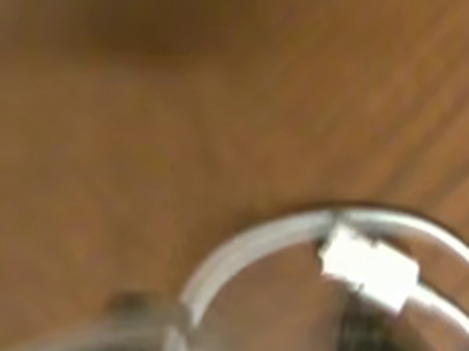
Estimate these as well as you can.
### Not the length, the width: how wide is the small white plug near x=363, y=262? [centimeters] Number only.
1.7

